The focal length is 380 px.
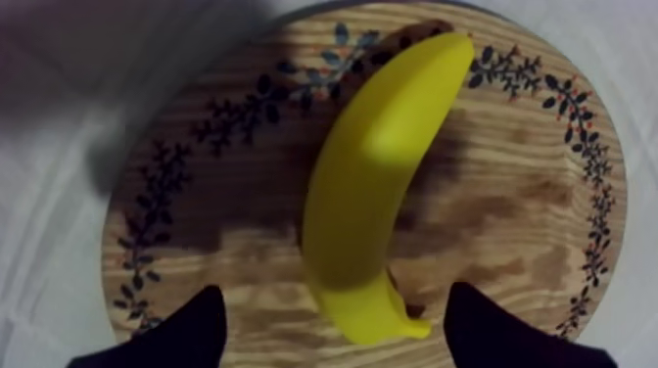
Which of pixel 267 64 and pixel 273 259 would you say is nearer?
pixel 267 64

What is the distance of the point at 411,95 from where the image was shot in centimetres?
11.8

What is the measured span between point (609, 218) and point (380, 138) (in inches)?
6.65

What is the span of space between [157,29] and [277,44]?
50 millimetres

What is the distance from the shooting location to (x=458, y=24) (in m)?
0.134

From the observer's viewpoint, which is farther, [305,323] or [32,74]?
[305,323]

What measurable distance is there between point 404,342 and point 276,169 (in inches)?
5.10

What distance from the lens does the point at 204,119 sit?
14.0 centimetres

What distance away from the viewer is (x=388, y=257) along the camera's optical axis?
0.181 m

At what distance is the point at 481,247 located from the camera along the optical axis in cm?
18.6

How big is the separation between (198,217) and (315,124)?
6.5 centimetres

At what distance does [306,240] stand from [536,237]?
130 mm

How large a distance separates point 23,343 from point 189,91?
21.9 centimetres

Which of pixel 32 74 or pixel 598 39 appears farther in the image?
pixel 598 39

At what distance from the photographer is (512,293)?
20.3cm

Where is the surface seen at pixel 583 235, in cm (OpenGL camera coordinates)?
(15.2, -2.8, -18.8)

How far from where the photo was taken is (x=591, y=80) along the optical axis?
0.158 m

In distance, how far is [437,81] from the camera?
118 millimetres

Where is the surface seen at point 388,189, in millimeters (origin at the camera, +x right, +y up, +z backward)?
(20, -1, -128)

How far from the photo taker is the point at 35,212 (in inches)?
5.93

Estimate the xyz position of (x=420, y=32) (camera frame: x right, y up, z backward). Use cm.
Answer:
(3.5, 6.0, -13.5)
